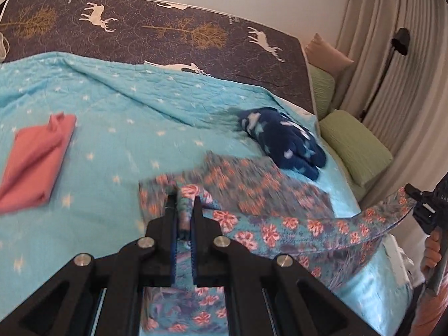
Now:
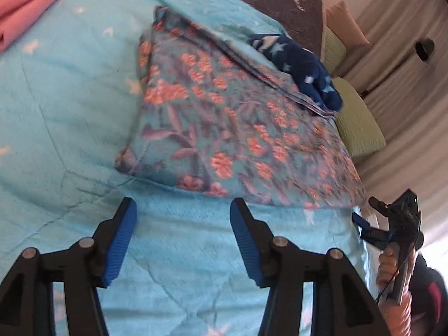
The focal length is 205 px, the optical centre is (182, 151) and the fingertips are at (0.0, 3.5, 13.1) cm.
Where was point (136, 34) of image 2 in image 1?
[136, 176]
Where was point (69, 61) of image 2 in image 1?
[96, 213]
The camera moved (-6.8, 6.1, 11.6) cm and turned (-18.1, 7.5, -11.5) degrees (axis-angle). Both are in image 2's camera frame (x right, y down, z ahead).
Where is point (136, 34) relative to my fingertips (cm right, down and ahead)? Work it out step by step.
Match in image 1: (136, 176)
Lens distortion: too large to triangulate
Depth ≈ 23.3 cm
Right of the camera ≈ -6.0 cm
Down from the camera ≈ -15.5 cm
Offset = (right, down, depth) - fingertips = (-6.0, -15.5, 23.3) - (0.0, 3.5, 13.1) = (-6.0, -19.0, 10.2) cm
Would the fingertips close on that exact spot? no
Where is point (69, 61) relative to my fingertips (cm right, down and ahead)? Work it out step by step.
Match in image 1: (96, 213)
Lens distortion: too large to triangulate
Depth ≈ 16.4 cm
Right of the camera ≈ -11.1 cm
Down from the camera ≈ -8.9 cm
Offset = (right, down, depth) - fingertips = (-11.1, -8.9, 16.4) - (0.0, 3.5, 13.1) = (-11.1, -12.4, 3.3) cm
Would the fingertips close on that exact spot? no
